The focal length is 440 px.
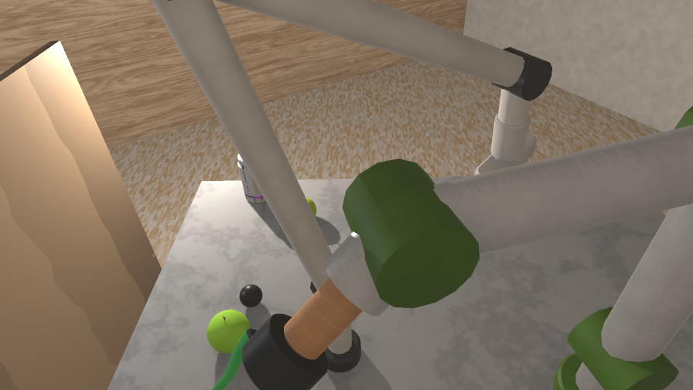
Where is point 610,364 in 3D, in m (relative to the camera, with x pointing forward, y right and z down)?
(0.576, 0.343, 0.220)

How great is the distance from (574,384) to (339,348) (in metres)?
0.356

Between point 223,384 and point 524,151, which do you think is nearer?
point 223,384

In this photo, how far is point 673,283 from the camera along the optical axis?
476 millimetres

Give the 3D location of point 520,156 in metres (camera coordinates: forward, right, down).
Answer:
(0.666, 0.261, -0.057)

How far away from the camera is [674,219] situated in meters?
0.457

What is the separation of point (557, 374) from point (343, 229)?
49.8 cm

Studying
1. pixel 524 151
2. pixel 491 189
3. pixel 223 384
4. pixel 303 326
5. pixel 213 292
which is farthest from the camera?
pixel 213 292

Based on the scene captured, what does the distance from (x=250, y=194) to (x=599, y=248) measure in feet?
2.536

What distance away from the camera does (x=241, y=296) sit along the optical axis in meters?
0.817

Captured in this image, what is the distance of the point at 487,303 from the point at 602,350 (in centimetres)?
24.8

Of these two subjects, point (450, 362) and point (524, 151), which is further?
point (450, 362)

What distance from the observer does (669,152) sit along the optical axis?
367 millimetres

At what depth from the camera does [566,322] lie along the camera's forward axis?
788 mm

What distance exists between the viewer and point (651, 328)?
0.520 meters

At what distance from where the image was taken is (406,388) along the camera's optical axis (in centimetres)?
70.4

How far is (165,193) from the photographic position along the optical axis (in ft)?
8.230

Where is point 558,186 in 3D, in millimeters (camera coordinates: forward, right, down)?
(361, 173, -7)

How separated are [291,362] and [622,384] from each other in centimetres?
44.5

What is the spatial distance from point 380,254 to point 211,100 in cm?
20.0

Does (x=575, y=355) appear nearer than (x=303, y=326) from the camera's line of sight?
No

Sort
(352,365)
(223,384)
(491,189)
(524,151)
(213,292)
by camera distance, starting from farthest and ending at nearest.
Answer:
(213,292) > (352,365) > (524,151) > (223,384) > (491,189)

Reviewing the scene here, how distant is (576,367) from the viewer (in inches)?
26.92
